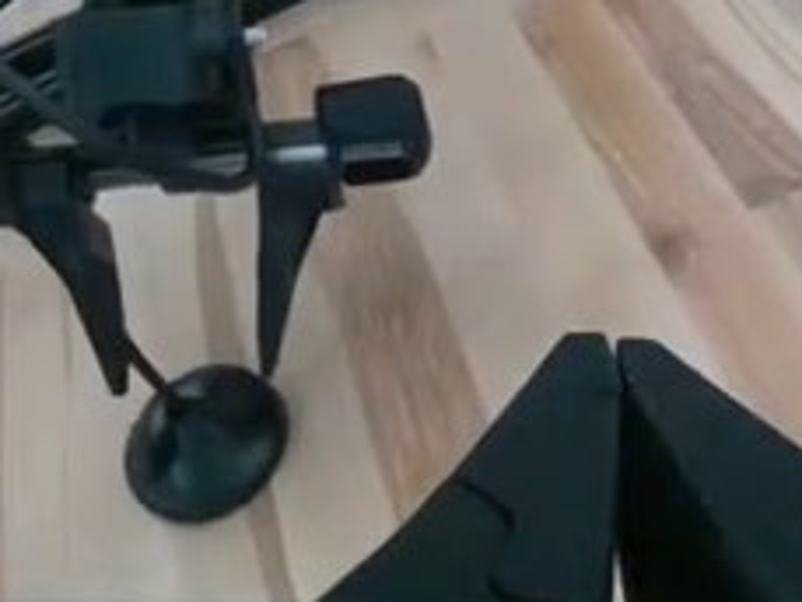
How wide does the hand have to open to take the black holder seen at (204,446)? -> The black holder seen at (204,446): about 6.9 cm.
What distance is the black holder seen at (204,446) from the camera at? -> It's 46.4 cm away.
